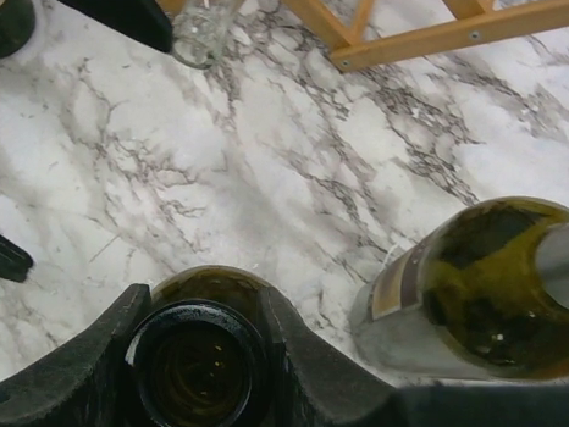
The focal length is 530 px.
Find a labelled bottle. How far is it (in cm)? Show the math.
Pixel: (195, 350)
Edges: (128, 366), (266, 362)
Size in the image = √((266 - 128)² + (366 - 362)²) = 138 px
Real size ≈ 2.7 cm
Distance = focal length × real size / size in the image = 530 × 2.7 / 138 = 10.4 cm
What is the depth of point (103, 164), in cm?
42.8
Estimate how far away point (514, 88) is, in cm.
42.6
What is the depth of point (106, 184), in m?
0.423
